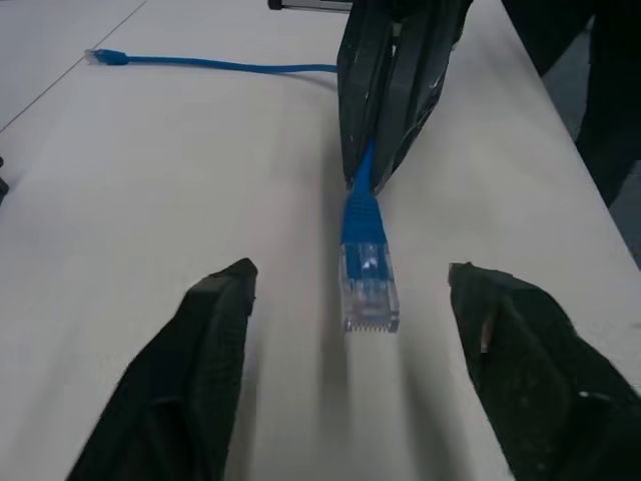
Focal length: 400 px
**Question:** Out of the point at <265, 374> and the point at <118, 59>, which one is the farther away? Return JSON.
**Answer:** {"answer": "point at <118, 59>"}

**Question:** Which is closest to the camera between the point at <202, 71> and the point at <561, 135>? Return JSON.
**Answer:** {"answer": "point at <561, 135>"}

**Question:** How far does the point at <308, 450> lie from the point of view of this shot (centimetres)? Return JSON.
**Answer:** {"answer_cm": 12.8}

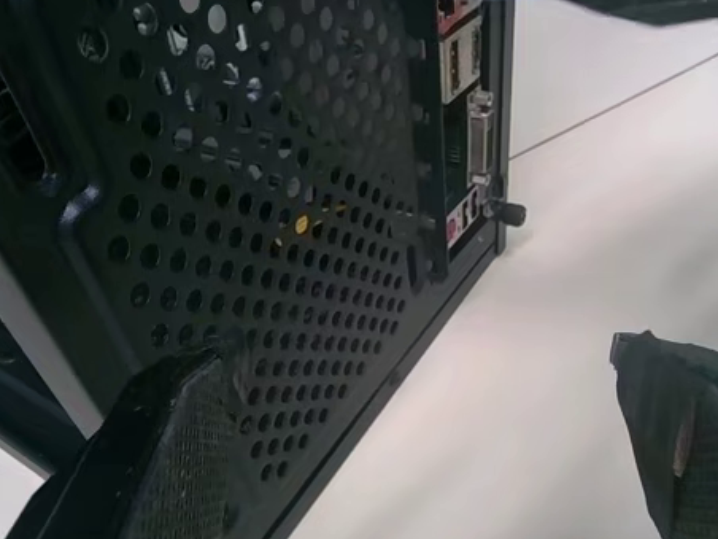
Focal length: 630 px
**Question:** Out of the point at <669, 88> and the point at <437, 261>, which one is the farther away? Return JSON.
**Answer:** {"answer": "point at <669, 88>"}

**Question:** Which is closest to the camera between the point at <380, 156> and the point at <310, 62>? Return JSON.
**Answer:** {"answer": "point at <310, 62>"}

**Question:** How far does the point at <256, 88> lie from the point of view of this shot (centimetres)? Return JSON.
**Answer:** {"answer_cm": 13.4}

